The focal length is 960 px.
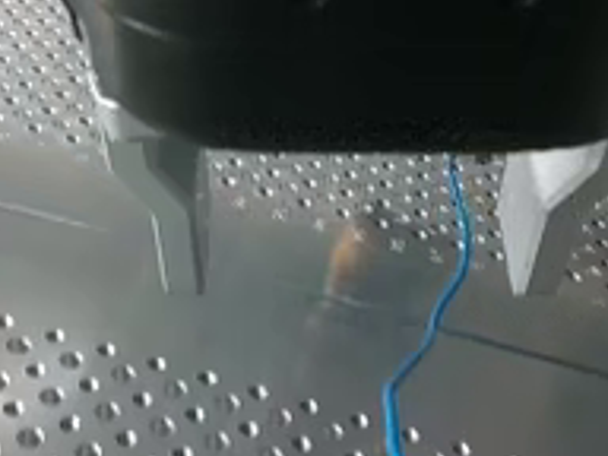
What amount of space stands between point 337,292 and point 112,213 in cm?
10.8

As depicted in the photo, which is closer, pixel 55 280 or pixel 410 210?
pixel 55 280

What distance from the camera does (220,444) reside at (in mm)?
341

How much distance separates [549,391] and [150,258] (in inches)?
7.02

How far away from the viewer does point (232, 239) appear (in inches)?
17.39

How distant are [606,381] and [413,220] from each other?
0.413ft

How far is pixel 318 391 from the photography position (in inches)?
14.65

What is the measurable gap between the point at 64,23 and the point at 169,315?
0.27 metres

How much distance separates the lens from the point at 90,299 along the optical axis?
384 mm

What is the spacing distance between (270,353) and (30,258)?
10.8 cm

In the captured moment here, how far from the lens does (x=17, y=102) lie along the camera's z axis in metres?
0.49

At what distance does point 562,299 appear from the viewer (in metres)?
0.47

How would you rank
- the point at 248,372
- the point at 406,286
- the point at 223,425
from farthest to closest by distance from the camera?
the point at 406,286, the point at 248,372, the point at 223,425

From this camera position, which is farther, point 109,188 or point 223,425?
point 109,188

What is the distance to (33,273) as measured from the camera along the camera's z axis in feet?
1.28

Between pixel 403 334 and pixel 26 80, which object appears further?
pixel 26 80

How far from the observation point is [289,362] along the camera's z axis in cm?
38.2

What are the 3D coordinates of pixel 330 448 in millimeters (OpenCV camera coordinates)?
(10, 80, 349)

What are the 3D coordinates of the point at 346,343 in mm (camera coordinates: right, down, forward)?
(18, 48, 400)

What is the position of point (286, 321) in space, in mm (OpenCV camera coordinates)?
(-7, 39, 402)

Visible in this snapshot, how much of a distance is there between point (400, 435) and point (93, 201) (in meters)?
0.18

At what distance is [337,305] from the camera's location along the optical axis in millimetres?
420

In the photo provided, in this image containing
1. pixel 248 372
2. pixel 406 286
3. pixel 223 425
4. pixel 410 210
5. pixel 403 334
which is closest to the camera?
pixel 223 425
